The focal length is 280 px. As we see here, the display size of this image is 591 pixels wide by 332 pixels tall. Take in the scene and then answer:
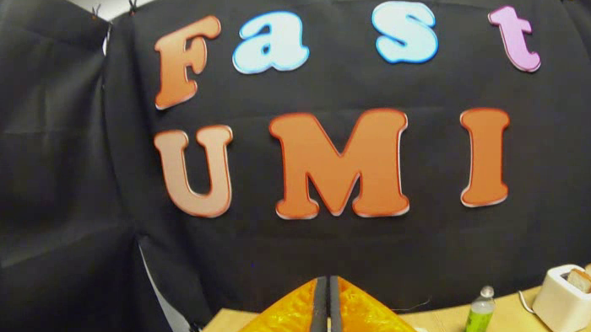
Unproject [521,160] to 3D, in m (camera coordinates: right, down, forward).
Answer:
(0.613, -0.013, 0.548)

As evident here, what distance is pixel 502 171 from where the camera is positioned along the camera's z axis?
0.57 m

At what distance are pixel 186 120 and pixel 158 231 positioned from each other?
0.53 metres

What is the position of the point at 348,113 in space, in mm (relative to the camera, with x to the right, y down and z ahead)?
(132, -151, 659)

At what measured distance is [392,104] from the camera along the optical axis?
0.63m

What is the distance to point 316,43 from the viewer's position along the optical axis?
680 millimetres

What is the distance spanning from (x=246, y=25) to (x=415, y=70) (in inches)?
20.90

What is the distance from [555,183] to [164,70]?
1.35m

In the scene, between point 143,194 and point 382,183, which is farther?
point 143,194

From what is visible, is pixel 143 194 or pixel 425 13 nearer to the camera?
pixel 425 13

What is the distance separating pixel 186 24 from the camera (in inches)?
31.37

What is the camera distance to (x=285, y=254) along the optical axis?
76.8cm

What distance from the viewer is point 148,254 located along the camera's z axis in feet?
3.27

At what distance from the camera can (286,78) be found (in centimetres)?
71.3

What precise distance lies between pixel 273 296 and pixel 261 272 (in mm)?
110

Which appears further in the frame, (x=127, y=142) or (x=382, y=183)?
(x=127, y=142)

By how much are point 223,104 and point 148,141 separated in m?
0.39

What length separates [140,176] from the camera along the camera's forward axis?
37.08 inches

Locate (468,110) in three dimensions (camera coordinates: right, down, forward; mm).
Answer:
(442, -162, 579)

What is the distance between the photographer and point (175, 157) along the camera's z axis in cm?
85.7

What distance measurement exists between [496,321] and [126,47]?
67.28 inches
